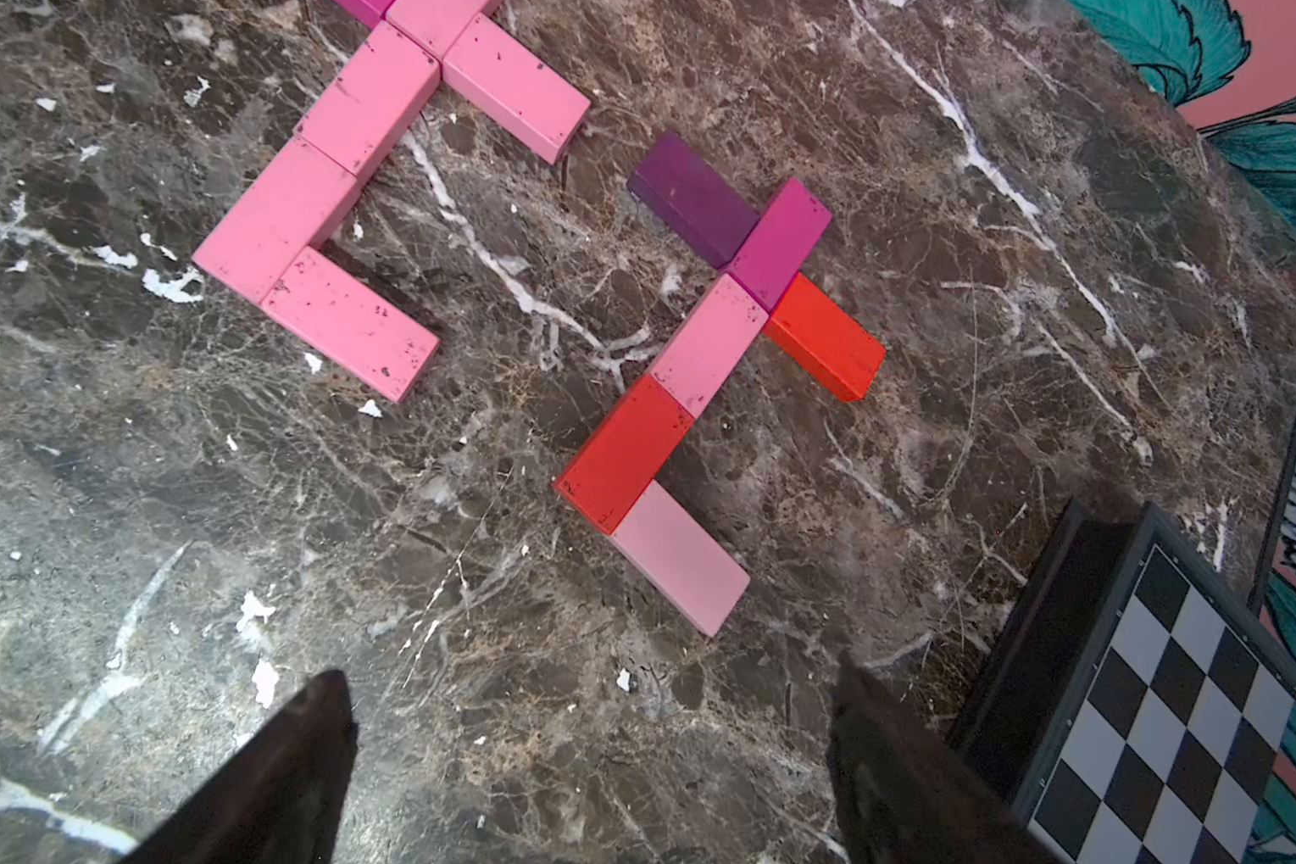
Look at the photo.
Query: How long is the pale pink block at (x=490, y=69) from one end to the other?
(A) 10.4 cm
(B) 6.1 cm
(C) 17.7 cm
Result: B
Query: How wide is the pale pink block at (x=490, y=69), so I know how far to open the claw?
(A) 6.5 cm
(B) 3.2 cm
Result: B
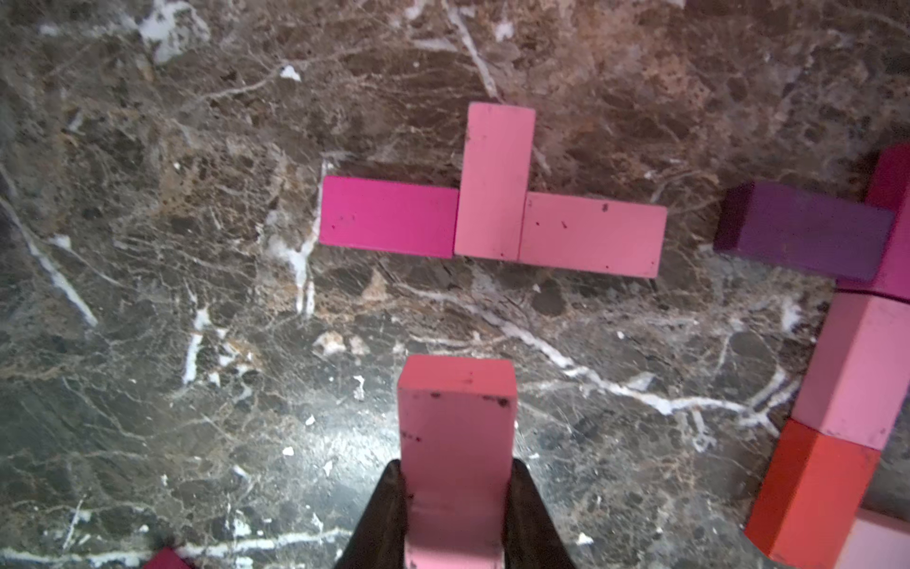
Query: How long is the long pink block at (x=583, y=234) from one end to the other?
(A) 12.2 cm
(B) 24.4 cm
(C) 49.0 cm
(D) 6.1 cm
Result: D
